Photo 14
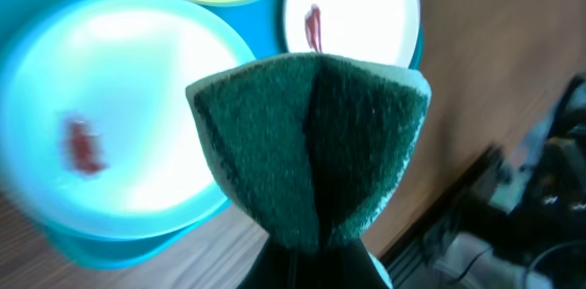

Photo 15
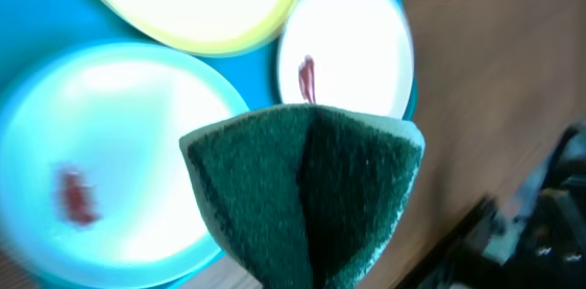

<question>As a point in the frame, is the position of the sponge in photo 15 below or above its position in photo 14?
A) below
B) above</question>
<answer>A</answer>
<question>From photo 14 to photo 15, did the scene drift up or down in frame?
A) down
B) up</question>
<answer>A</answer>
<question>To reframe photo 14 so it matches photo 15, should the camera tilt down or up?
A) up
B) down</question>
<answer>A</answer>
